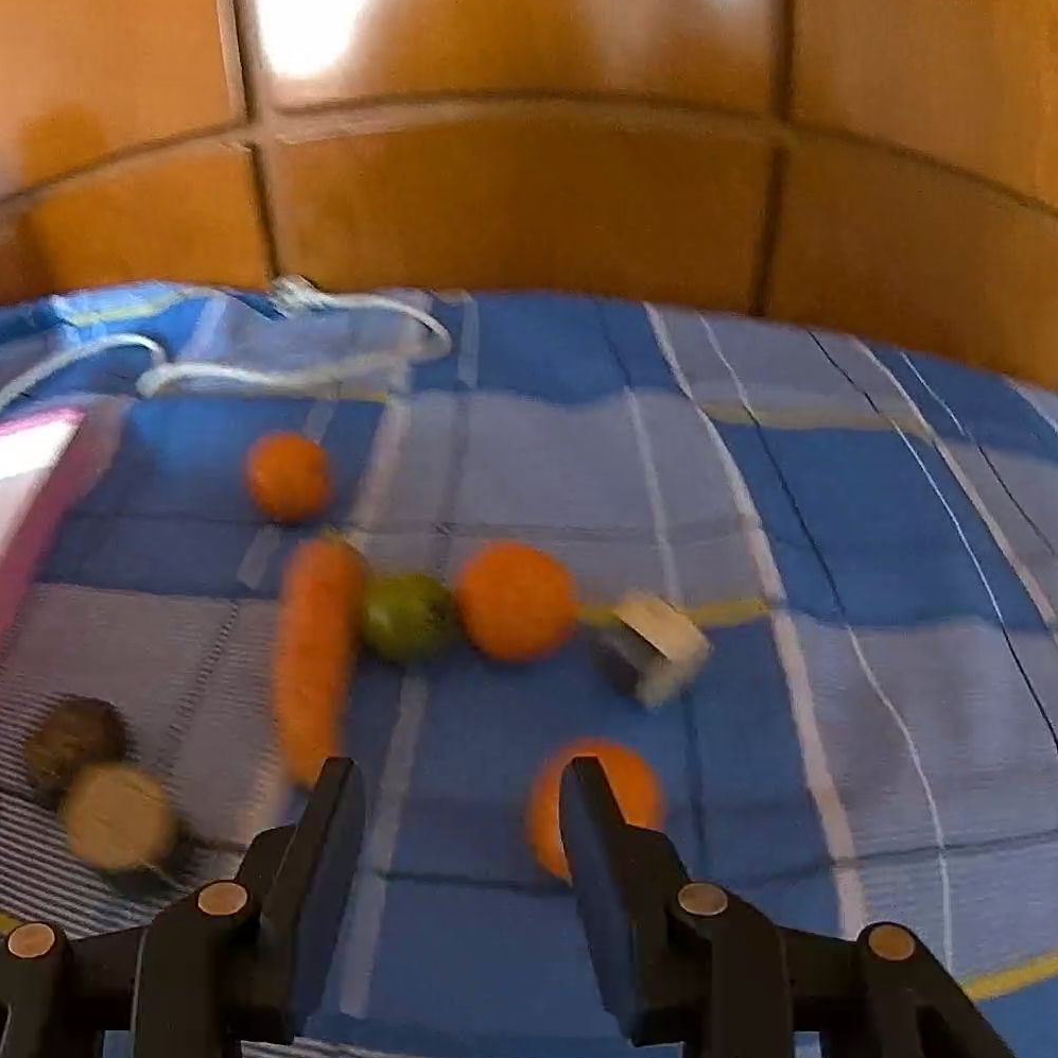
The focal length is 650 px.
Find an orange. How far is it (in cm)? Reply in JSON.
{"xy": [513, 589], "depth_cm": 21.3}
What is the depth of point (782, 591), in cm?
23.9
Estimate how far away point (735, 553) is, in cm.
25.3
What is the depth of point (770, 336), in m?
0.41
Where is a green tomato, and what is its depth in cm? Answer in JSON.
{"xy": [406, 608], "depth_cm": 21.3}
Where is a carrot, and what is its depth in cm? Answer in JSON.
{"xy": [324, 574], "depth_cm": 22.6}
